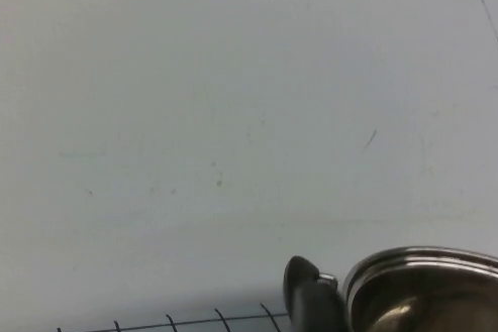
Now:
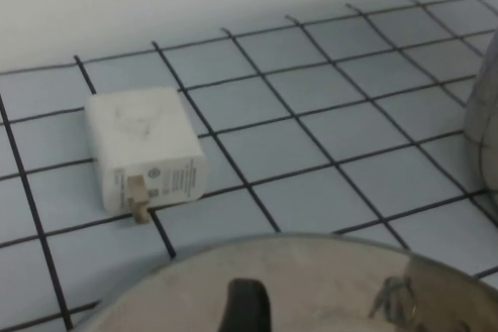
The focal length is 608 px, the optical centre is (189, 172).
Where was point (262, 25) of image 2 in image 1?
[196, 316]
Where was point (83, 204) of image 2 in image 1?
out of view
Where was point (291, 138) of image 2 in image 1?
out of view
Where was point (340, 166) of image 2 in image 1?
out of view
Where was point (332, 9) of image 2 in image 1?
[249, 307]
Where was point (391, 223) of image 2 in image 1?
out of view
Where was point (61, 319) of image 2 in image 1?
out of view
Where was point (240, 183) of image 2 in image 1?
out of view
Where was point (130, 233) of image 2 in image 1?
out of view
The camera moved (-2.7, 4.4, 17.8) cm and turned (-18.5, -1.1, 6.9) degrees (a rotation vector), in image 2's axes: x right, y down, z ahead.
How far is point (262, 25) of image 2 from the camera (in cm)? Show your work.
Match in image 1: (196, 316)
Lens distortion: small
Corrected for the turn = (196, 316) rotated by (18.5, 1.1, -6.9) degrees = (213, 115)
Shift in y = 115 - 25 = 90 px
Pixels from centre = 115 - 172 = -57 px
Depth = (focal length * move down - pixels from centre * move ahead) / shift = (608 * 4.4 - (-57) * 17.8) / 90 = (2675.2 - (-1014.6)) / 90 = 3689.8 / 90 = 41.0 cm
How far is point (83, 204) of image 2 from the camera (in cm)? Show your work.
Match in image 1: out of view, so can't triangulate
Estimated depth: about 27.2 cm
